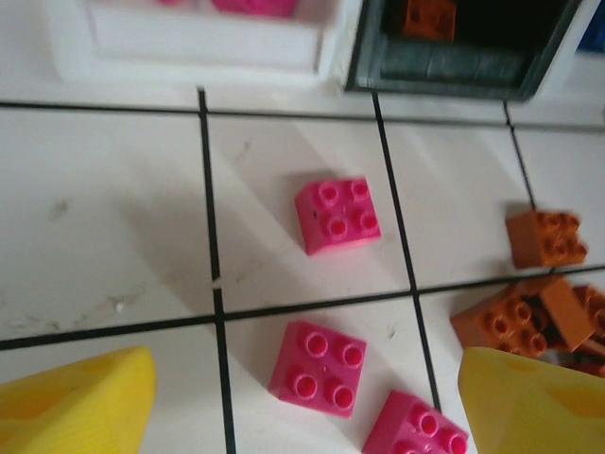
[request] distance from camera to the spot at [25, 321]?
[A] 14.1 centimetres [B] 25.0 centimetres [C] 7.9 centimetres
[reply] A
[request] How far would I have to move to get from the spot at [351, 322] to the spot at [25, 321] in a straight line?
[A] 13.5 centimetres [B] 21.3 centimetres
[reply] A
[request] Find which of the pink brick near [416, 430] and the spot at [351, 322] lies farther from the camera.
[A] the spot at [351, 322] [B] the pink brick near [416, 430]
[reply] A
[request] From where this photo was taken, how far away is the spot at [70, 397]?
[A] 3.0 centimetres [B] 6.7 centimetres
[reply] B
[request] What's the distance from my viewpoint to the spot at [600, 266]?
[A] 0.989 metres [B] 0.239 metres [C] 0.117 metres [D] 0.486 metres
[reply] B
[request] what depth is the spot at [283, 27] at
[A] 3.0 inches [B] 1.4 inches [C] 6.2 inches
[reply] C
